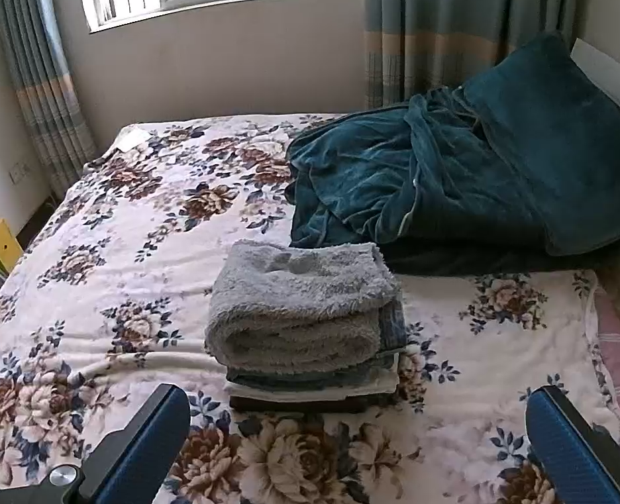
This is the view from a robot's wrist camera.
distance from camera to pixel (290, 148):
130 cm
distance camera to pixel (391, 432):
66 cm
depth reading for pixel (355, 174):
107 cm
larger camera distance pixel (405, 447) or pixel (551, 110):
pixel (551, 110)
pixel (202, 151) camera distance:
147 cm
